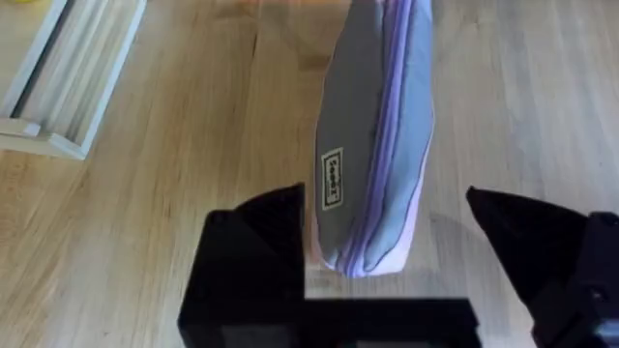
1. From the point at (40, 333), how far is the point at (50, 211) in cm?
10.0 cm.
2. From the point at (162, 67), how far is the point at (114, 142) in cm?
8.8 cm.
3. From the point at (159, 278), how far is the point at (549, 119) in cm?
34.7 cm.
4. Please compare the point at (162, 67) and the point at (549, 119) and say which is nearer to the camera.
The point at (549, 119).
